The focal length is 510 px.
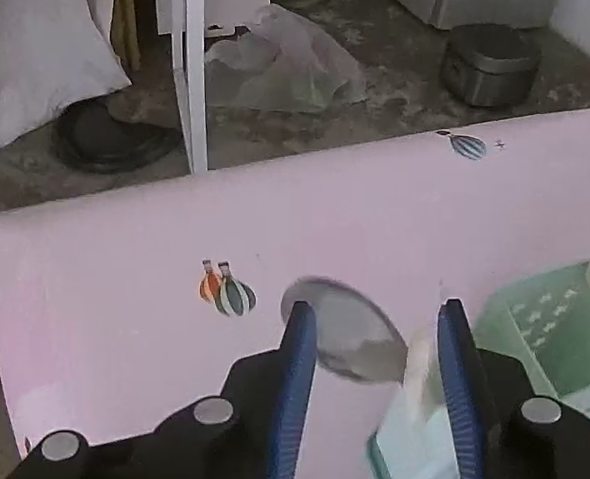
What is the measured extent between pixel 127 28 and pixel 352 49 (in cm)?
73.2

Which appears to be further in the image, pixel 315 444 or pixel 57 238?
pixel 57 238

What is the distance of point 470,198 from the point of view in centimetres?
45.8

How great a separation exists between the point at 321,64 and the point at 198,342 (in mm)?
1054

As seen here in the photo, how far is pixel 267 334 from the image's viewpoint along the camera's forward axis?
1.164ft

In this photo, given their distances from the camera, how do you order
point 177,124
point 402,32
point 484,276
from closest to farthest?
point 484,276 < point 177,124 < point 402,32

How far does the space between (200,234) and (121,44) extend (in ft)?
3.856

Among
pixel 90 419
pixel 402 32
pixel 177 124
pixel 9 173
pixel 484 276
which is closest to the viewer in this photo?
pixel 90 419

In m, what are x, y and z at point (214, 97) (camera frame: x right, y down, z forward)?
(-0.196, -0.331, 1.172)

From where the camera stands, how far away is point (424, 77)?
1.507m

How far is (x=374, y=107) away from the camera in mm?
1375

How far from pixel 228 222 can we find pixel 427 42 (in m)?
1.503

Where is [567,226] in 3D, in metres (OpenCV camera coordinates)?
(0.257, -0.009, 0.439)

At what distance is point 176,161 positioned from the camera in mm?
1178

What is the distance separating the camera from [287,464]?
0.077 meters

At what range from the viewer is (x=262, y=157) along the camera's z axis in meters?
1.192

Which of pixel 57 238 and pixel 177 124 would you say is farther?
pixel 177 124

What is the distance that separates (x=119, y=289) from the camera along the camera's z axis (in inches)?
14.59

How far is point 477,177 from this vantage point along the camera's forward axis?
48.0cm

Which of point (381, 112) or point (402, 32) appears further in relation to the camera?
point (402, 32)

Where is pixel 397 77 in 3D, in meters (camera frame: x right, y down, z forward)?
(0.306, -0.495, 1.496)

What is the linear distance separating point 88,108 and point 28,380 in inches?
43.85

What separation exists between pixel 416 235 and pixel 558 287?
200 mm
